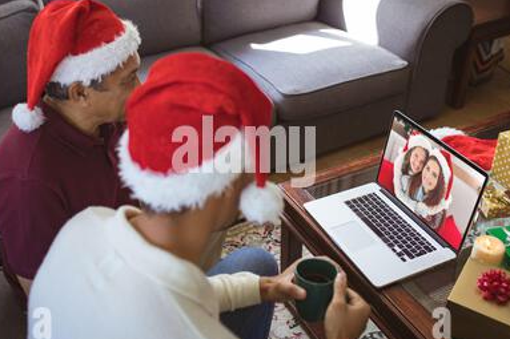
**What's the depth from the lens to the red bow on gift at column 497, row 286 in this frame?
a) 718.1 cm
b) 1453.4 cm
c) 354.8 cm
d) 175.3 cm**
d)

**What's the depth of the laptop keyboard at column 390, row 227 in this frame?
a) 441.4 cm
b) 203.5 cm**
b)

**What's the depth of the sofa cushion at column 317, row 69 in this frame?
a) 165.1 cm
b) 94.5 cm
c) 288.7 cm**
c)

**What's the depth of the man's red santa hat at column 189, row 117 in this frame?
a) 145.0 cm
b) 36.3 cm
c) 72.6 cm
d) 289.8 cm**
a)

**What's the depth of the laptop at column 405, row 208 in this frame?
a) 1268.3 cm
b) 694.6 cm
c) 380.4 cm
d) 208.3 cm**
d)

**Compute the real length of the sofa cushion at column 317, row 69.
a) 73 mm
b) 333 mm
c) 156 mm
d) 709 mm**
d)

